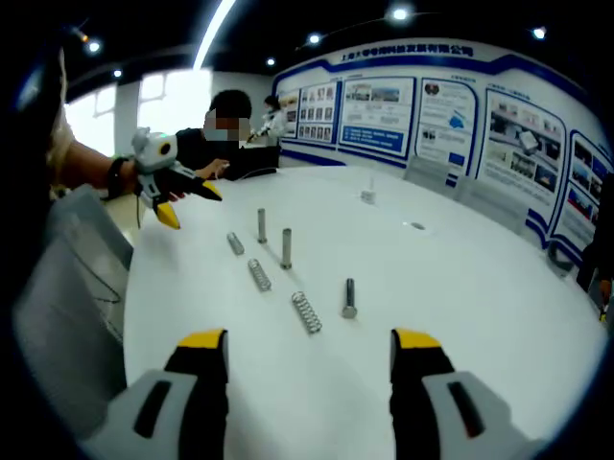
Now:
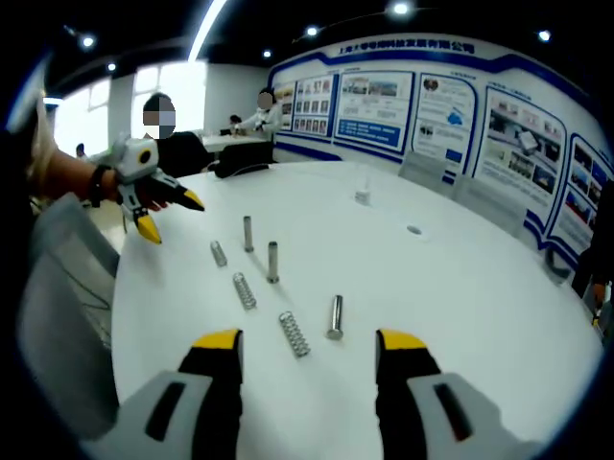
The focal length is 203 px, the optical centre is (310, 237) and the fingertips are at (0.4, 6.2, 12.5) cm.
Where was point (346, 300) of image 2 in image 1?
[357, 283]
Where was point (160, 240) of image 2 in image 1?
[179, 225]
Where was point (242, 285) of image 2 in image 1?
[257, 270]
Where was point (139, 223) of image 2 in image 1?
[158, 209]
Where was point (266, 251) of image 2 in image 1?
[280, 239]
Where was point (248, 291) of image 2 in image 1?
[264, 276]
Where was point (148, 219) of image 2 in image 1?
[167, 206]
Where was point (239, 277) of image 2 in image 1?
[254, 263]
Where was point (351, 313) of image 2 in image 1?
[362, 295]
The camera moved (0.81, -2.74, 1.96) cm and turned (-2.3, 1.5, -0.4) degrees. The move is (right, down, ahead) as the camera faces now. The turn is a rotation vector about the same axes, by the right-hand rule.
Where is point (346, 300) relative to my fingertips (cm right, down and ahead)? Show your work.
In image 1: (357, 283)
Lens distortion: small
Corrected for the turn = (357, 283) rotated by (2.3, -1.5, 0.4) degrees = (351, 275)
Parallax in y = 275 - 300 = -25 px
Pixels from centre = 275 - 237 = 38 px
Depth = (focal length · move down - pixels from centre · move ahead) / parallax = (203 · (-2.74) - 38 · 1.96) / (-25) = (-556.22 - 74.48) / (-25) = -630.7 / (-25) = 25.2 cm
Right of the camera ≈ 4.7 cm
Down from the camera ≈ 8.2 cm
From the fingertips = (right, down, depth) - fingertips = (4.7, 8.2, 25.2) - (0.4, 6.2, 12.5) = (4.3, 2.0, 12.7) cm
Would closing now pinch that exact spot? no
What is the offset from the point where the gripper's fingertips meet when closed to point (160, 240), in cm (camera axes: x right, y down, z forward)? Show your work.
In image 1: (179, 225)
Lens distortion: too large to triangulate
Depth by eye ≈ 20.4 cm
Right of the camera ≈ -18.8 cm
Down from the camera ≈ 0.3 cm
From the fingertips = (right, down, depth) - fingertips = (-18.8, 0.3, 20.4) - (0.4, 6.2, 12.5) = (-19.2, -5.9, 7.9) cm
Would closing now pinch that exact spot? no
